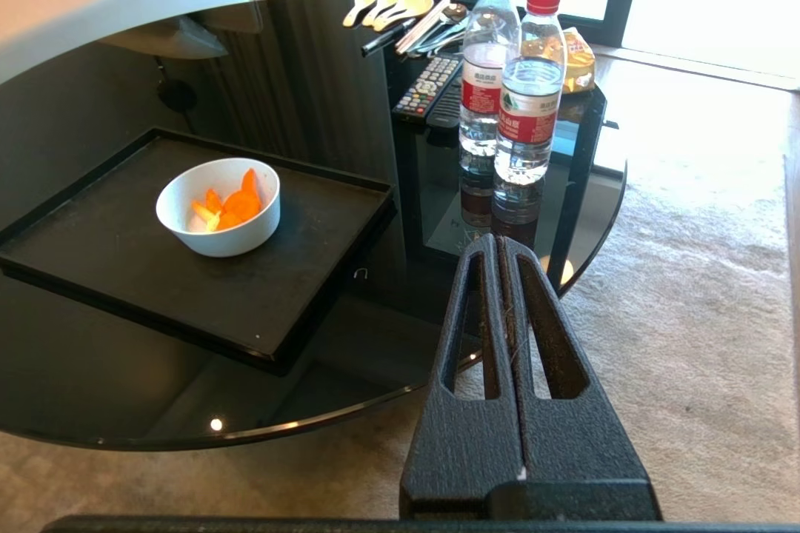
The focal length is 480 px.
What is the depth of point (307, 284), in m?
0.475
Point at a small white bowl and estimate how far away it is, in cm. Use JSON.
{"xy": [218, 175], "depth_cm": 53.3}
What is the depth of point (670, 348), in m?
0.956
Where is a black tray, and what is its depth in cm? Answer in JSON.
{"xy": [90, 246], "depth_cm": 50.7}
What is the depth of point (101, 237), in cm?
51.7
